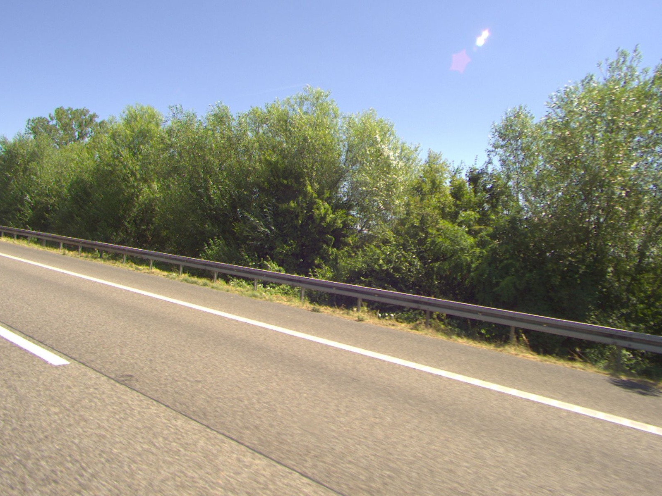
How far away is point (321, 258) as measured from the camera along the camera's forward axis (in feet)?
57.7

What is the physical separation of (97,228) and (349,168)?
16761 millimetres

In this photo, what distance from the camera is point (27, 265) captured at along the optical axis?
44.3 feet

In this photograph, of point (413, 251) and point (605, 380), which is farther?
point (413, 251)

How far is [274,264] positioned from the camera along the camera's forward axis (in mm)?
16460

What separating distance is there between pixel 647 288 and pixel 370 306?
9.41 m

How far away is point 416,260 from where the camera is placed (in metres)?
13.5

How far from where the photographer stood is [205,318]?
7872 millimetres

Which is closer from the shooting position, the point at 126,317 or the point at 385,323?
the point at 126,317

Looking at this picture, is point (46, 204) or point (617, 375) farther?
point (46, 204)

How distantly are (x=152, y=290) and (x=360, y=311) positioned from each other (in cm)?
563

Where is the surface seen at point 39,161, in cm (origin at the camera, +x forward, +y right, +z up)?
(3048, -2113, 603)

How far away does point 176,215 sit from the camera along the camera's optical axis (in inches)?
816

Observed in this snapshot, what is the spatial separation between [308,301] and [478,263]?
17.2 ft

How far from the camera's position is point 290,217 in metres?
17.3

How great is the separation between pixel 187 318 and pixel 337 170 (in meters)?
11.6

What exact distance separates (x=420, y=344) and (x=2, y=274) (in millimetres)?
10463

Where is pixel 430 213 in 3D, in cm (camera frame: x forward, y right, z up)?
(1267, 313, 103)

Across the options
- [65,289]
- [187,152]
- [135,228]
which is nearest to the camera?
[65,289]

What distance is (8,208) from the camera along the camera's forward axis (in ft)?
102

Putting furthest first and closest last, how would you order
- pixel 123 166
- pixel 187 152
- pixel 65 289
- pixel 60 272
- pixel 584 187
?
pixel 123 166 → pixel 187 152 → pixel 60 272 → pixel 584 187 → pixel 65 289

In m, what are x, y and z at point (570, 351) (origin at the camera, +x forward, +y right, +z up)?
(10.80, 6.48, -2.70)

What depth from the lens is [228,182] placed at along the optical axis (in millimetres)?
18383
